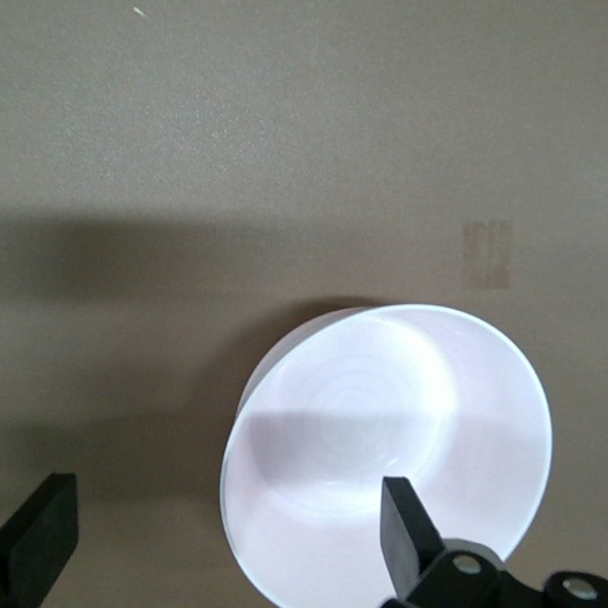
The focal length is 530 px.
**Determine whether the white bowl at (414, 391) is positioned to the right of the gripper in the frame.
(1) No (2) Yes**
(2) Yes

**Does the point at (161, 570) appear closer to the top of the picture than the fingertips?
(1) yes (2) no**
(2) no

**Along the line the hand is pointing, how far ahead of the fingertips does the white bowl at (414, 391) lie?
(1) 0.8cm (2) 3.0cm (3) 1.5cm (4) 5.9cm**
(4) 5.9cm

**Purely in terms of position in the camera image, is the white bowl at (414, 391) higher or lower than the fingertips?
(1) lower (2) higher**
(2) higher

